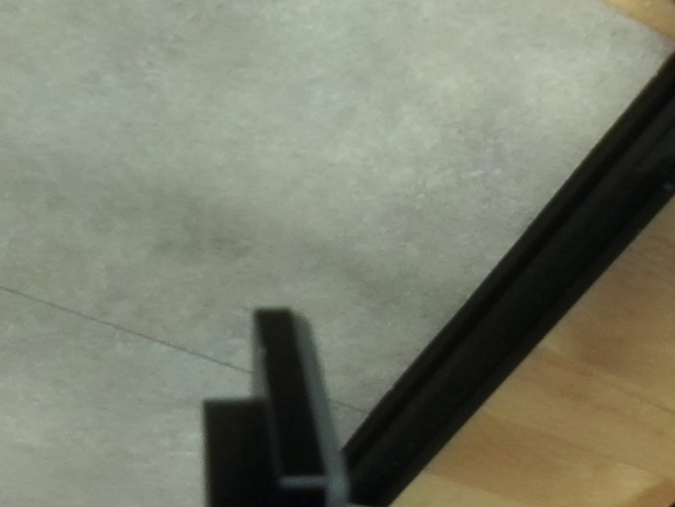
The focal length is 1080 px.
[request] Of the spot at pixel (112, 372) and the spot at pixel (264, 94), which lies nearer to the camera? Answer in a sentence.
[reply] Pretty sure it's the spot at pixel (264, 94).
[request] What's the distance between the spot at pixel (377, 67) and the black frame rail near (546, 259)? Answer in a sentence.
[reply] It's about 8.7 centimetres.
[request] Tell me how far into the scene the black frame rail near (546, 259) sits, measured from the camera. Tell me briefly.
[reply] Roughly 36.0 centimetres.
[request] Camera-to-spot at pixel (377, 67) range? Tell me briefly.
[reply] Around 32.2 centimetres.
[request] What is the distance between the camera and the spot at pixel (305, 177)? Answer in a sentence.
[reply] I'd say 33.8 centimetres.
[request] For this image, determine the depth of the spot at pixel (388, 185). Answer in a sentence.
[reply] The spot at pixel (388, 185) sits about 34.6 centimetres away.
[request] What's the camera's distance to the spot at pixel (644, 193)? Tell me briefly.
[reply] Roughly 34.2 centimetres from the viewpoint.
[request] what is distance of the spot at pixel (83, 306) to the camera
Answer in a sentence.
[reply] That's 35.1 centimetres.
